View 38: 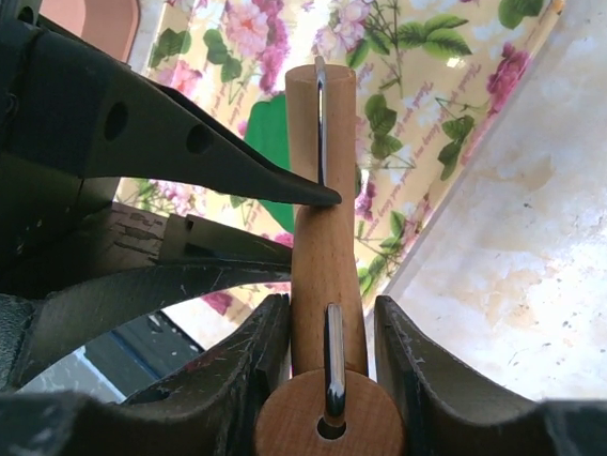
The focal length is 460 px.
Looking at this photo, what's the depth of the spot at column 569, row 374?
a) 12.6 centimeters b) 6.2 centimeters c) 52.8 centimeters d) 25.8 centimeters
d) 25.8 centimeters
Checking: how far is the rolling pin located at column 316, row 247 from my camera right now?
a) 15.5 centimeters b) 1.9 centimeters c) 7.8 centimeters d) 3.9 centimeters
a) 15.5 centimeters
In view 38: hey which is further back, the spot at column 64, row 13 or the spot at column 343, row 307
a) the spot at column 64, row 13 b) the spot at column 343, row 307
a) the spot at column 64, row 13
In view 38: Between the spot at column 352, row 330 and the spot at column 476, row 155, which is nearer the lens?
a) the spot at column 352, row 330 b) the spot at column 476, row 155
a) the spot at column 352, row 330
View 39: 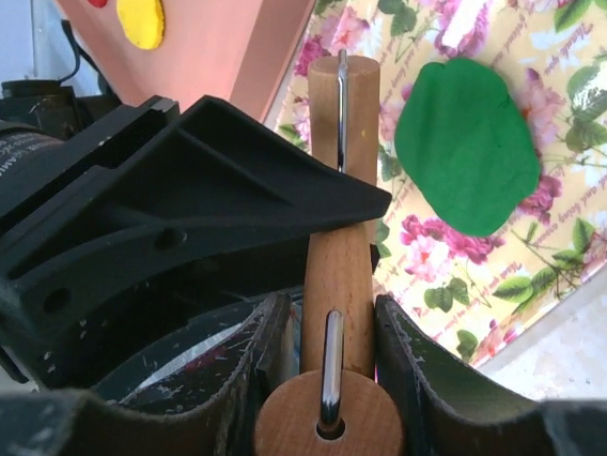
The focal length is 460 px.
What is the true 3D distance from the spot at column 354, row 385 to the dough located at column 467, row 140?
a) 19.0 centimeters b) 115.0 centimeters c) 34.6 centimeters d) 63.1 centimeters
a) 19.0 centimeters
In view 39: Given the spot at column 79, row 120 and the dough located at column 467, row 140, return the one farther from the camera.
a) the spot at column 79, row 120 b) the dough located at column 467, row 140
a) the spot at column 79, row 120
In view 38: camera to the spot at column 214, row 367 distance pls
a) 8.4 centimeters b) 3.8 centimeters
a) 8.4 centimeters
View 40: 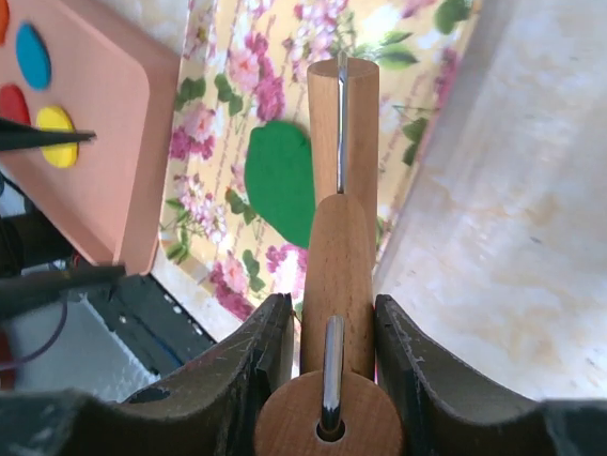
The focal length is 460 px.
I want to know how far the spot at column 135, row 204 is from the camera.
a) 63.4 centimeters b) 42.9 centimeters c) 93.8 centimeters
b) 42.9 centimeters
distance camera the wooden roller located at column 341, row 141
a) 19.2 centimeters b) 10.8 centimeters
a) 19.2 centimeters
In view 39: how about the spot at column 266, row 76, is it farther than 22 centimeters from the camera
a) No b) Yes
b) Yes
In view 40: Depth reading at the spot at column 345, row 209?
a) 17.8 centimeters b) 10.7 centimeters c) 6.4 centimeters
a) 17.8 centimeters
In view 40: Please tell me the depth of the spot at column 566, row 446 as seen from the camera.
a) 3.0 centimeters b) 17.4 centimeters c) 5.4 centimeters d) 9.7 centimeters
a) 3.0 centimeters
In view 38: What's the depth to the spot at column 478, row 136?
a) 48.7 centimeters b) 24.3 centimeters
b) 24.3 centimeters
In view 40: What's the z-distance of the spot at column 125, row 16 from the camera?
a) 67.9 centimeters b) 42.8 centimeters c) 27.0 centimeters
b) 42.8 centimeters
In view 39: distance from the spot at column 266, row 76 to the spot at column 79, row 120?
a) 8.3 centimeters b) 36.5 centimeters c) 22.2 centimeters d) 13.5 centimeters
c) 22.2 centimeters
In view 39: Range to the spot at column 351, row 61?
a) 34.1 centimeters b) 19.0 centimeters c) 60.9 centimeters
b) 19.0 centimeters
